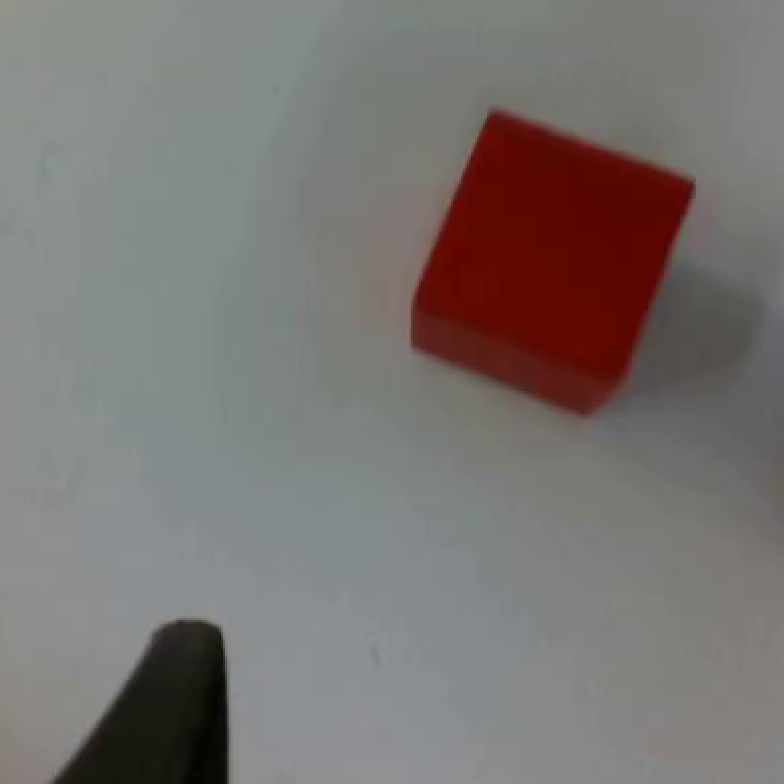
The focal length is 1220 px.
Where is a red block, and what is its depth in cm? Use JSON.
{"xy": [548, 257], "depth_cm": 26.3}
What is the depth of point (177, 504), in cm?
31.6
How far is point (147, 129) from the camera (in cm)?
34.0
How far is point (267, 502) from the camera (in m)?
0.314
